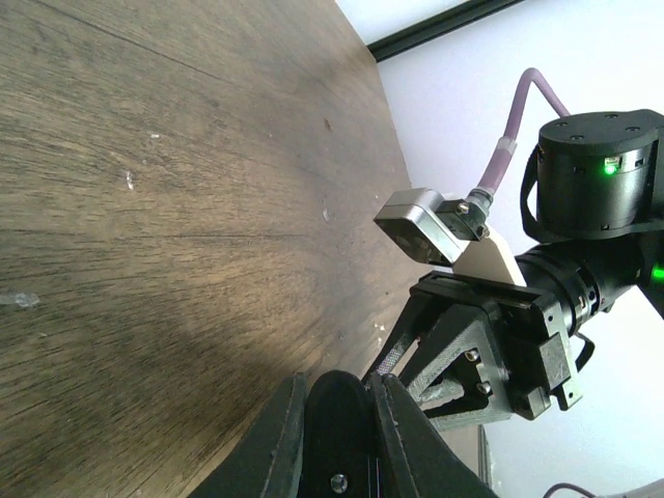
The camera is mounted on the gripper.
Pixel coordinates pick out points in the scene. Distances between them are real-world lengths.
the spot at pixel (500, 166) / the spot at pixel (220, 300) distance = 0.155 m.
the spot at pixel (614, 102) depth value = 0.680 m.
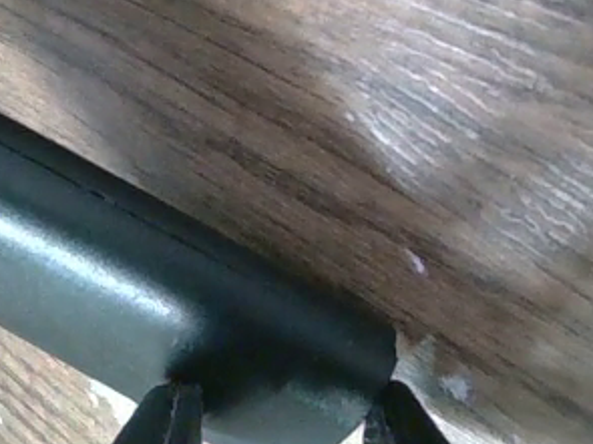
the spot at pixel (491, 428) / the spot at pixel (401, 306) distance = 0.018 m.
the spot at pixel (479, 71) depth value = 0.072 m.
